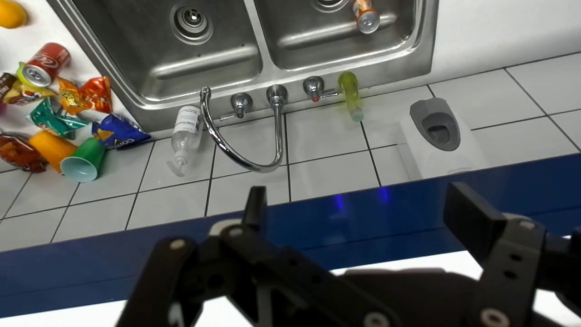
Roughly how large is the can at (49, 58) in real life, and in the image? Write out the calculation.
Physical span: about 11.7 cm
Opposite edges: (29, 84), (61, 45)
Span in the image = sqrt((61 - 29)^2 + (84 - 45)^2) = 50 px
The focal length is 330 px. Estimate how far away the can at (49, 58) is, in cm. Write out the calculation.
Depth = focal length * physical span / span in the image = 330 * 11.7 / 50 = 77.2 cm
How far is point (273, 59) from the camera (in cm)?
85.0
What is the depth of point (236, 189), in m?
0.804
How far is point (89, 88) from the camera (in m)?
0.837
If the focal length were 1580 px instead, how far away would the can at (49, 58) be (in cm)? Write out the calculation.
Depth = focal length * physical span / span in the image = 1580 * 11.7 / 50 = 369.7 cm
